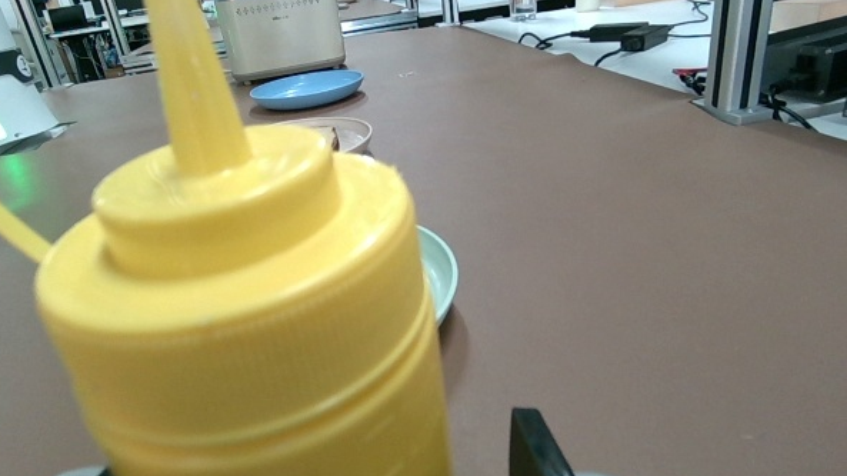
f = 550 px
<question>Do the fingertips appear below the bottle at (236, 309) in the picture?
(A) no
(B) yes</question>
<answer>B</answer>
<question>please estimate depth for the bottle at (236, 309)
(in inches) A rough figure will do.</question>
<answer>3 inches</answer>
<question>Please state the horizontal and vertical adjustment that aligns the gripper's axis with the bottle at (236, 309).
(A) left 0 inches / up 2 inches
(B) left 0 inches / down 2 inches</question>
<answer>A</answer>
